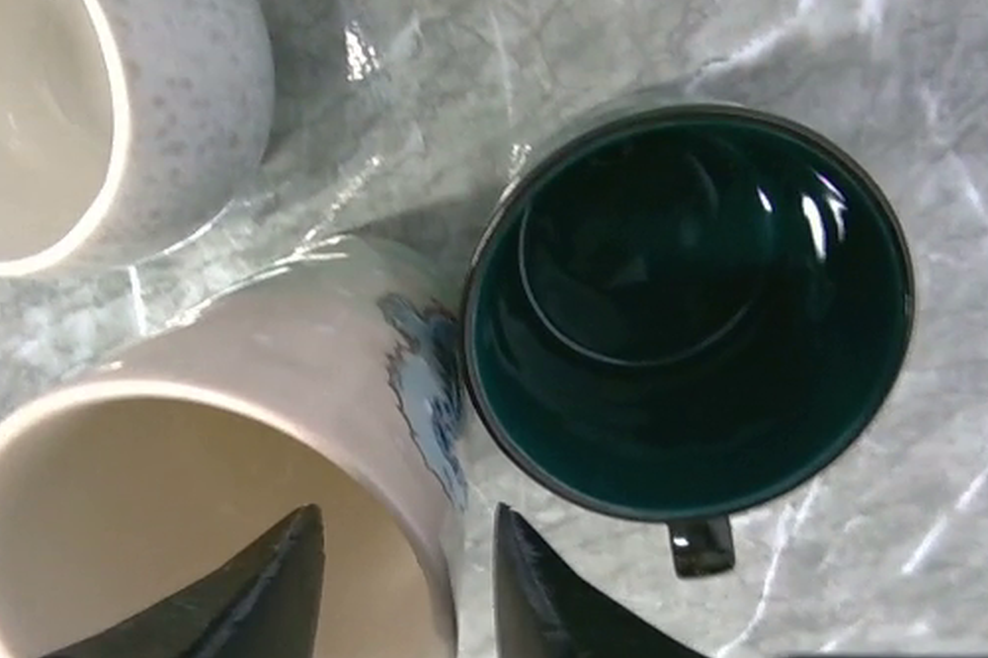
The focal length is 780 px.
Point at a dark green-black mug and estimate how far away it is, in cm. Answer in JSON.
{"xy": [686, 327], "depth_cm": 23.0}
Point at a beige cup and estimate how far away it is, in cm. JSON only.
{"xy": [309, 388], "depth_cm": 12.7}
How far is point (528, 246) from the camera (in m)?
0.226
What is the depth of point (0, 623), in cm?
14.7
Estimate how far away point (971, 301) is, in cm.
22.5
